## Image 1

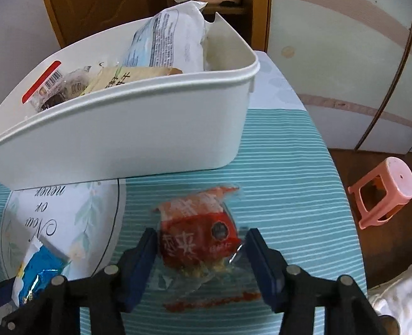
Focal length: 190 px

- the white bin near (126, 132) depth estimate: 10.6 centimetres
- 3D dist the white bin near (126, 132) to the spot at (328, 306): 13.9 centimetres
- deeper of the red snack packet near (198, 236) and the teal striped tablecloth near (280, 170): The teal striped tablecloth
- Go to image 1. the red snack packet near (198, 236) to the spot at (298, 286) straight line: 6.0 centimetres
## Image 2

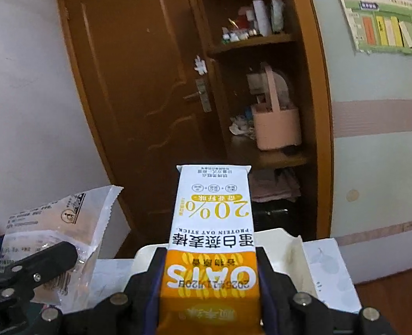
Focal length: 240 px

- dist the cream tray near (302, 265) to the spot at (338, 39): 62.9 centimetres
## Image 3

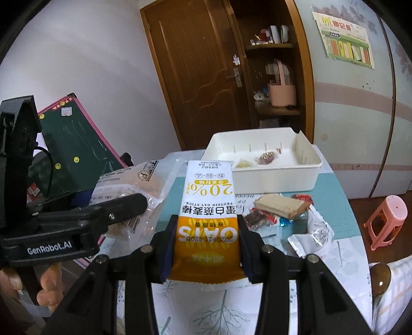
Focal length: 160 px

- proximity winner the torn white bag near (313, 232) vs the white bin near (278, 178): The torn white bag
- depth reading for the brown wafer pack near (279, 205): 30.0 centimetres
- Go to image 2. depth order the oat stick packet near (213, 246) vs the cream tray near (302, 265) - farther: The cream tray
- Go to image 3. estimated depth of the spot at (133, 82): 106.1 centimetres
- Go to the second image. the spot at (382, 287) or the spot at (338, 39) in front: The spot at (338, 39)
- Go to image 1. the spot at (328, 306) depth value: 5.3 centimetres
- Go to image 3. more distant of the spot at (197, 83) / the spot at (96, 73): The spot at (197, 83)
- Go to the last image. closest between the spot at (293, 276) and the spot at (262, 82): The spot at (293, 276)
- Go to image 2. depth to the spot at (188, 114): 137.4 centimetres
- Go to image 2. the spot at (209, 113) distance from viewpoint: 135.1 centimetres
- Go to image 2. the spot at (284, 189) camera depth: 105.9 centimetres
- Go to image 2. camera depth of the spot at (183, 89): 131.6 centimetres
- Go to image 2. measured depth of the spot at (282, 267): 42.5 centimetres
